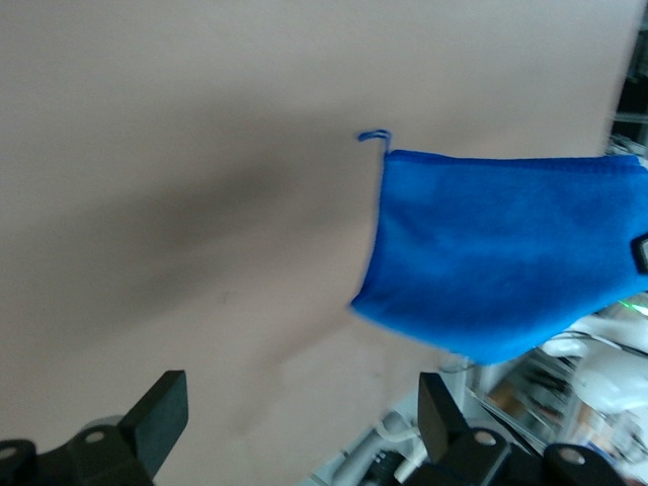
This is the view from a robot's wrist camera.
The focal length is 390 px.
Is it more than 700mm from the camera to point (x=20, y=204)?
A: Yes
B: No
B
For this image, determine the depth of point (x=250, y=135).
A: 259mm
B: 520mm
B
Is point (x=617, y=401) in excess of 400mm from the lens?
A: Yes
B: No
A
